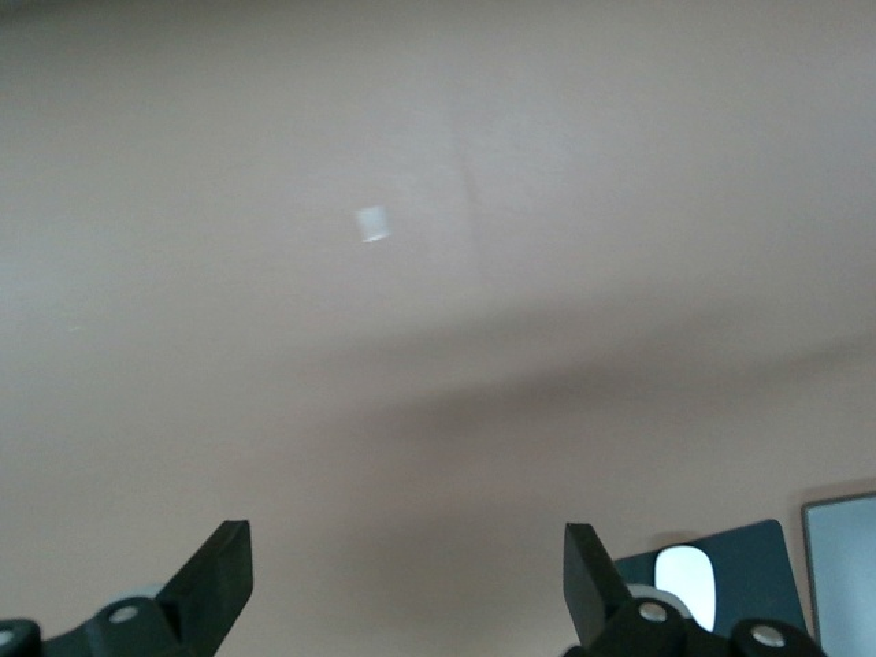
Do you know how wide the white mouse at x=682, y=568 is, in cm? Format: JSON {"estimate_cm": 5}
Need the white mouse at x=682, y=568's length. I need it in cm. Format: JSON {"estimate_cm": 8}
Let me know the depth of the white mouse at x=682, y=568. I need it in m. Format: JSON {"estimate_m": 0.54}
